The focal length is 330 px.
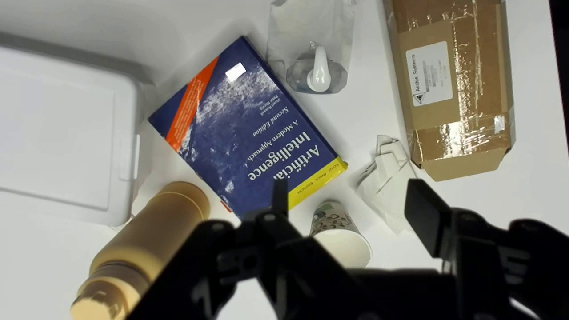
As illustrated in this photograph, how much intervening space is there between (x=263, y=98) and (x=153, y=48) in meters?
0.18

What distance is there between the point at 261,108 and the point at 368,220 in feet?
0.85

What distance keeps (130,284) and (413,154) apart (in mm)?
402

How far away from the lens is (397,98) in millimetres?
489

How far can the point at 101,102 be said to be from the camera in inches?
15.00

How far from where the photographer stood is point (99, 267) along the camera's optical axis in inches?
13.71

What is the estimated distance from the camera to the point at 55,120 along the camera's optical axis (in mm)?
390

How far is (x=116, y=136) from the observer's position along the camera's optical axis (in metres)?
0.39

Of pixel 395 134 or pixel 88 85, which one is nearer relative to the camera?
pixel 88 85

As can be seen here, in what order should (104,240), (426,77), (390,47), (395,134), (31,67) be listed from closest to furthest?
1. (31,67)
2. (426,77)
3. (390,47)
4. (395,134)
5. (104,240)

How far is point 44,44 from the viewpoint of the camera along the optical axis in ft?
1.55

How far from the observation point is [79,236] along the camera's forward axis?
1.898ft

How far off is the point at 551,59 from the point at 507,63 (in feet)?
0.32

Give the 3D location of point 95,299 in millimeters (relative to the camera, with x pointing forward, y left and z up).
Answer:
(311, 183, -132)

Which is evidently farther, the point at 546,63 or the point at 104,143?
the point at 546,63

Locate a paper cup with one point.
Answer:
[340, 240]

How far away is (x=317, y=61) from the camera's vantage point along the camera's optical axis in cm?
31.6

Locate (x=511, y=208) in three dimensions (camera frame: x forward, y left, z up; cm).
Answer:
(53.6, -36.9, -7.8)
